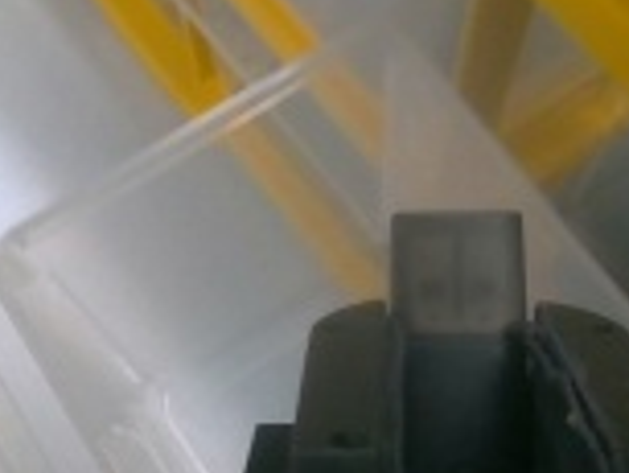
What distance separates the spot at (174, 26) from the camera? Report lengths in centimetres.
Approximately 35.0 centimeters.
Give me the depth of the spot at (429, 396). Report lengths in centimetres.
Maybe 10.2 centimeters.
Need the farther of the spot at (585, 421) and the spot at (150, 26) from the camera.
The spot at (150, 26) lies farther out.
